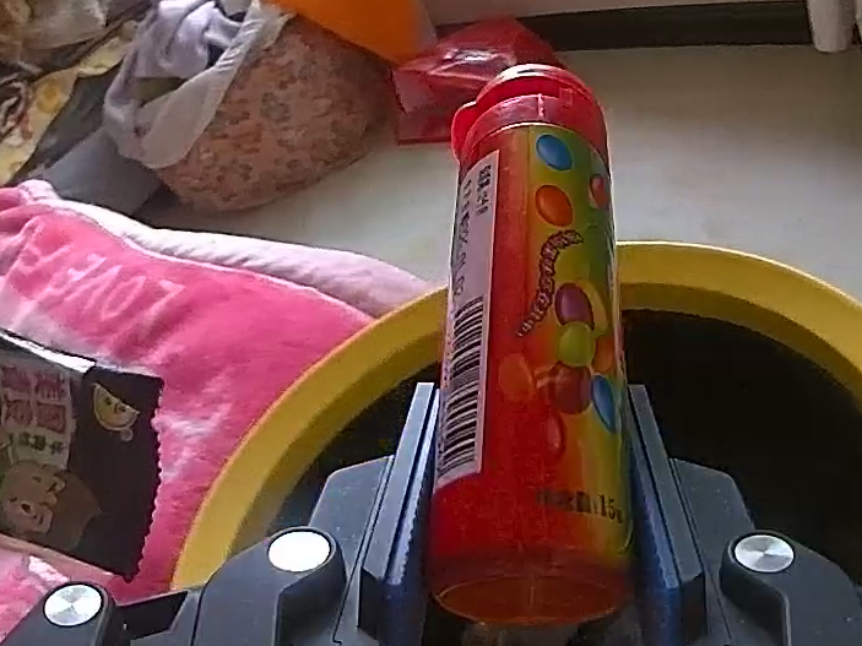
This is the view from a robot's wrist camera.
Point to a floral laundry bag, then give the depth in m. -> (267, 118), 1.497 meters
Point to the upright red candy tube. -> (536, 326)
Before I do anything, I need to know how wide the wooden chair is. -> not found
